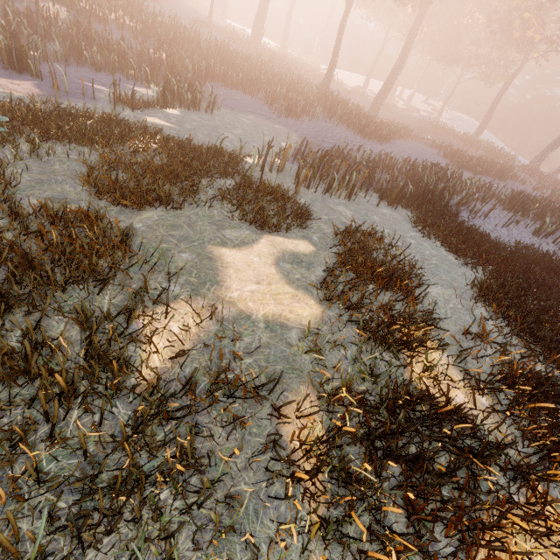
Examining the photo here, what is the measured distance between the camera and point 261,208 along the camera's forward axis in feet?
22.7

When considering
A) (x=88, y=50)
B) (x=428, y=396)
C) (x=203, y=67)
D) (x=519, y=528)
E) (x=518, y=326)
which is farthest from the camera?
(x=203, y=67)

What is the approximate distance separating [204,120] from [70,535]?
1483 centimetres

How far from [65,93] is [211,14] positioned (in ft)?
109

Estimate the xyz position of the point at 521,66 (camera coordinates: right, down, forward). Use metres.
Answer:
(36.35, -32.13, 42.22)

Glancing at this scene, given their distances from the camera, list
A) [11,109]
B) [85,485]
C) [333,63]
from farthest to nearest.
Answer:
[333,63] → [11,109] → [85,485]

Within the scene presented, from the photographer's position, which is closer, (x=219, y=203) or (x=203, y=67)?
(x=219, y=203)

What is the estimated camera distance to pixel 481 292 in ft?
24.8

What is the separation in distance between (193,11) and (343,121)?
97.5 ft

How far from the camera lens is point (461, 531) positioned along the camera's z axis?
2.80 metres

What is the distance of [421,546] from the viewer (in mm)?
2484

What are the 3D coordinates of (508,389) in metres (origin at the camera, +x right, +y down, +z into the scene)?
(3.61, 1.73, 4.42)

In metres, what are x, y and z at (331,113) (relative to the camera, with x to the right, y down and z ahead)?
(4.43, -14.42, 24.22)

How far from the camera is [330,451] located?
2.96 m

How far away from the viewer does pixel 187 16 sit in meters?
31.2

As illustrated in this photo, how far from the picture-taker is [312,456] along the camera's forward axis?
293cm

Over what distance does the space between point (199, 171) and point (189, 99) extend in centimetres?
838

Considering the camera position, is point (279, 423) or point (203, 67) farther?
point (203, 67)

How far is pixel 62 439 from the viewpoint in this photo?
102 inches

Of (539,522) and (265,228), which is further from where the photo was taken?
(265,228)

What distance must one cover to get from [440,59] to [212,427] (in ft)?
212

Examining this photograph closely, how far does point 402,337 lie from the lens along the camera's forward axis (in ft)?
16.9

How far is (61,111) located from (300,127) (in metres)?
15.1
